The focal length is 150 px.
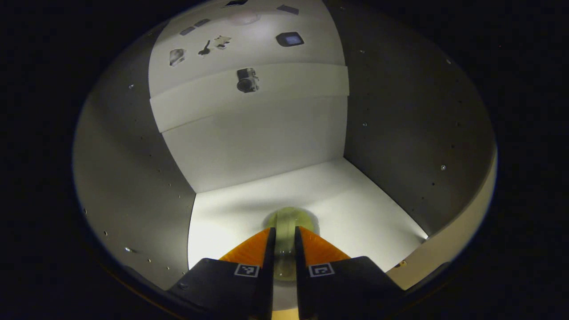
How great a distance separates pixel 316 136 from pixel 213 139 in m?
0.202

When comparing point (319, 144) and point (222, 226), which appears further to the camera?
point (319, 144)

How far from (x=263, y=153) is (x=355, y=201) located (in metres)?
0.198

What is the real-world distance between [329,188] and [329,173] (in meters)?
0.050

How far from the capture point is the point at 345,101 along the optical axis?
25.4cm

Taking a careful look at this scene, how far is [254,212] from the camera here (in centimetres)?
22.5

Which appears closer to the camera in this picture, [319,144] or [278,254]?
[278,254]

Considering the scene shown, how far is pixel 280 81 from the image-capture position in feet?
0.672

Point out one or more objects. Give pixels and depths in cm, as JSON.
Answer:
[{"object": "white cabinet floor", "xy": [355, 204], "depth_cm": 21.0}, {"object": "white back wall", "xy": [249, 134], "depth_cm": 24.1}]

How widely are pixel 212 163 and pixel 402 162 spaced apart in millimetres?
333

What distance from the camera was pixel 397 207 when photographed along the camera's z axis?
0.178 meters

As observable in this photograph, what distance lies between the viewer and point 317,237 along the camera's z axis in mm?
112

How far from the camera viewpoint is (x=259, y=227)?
19.6cm

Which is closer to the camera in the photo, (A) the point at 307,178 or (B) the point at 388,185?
(B) the point at 388,185

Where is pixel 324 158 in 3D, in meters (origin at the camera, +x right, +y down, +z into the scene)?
(0.094, -0.009, 0.324)

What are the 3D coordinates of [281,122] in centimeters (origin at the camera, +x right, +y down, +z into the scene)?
(-0.5, -8.2, 24.7)

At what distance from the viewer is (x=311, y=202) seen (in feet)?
0.762

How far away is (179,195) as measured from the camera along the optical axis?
202 mm
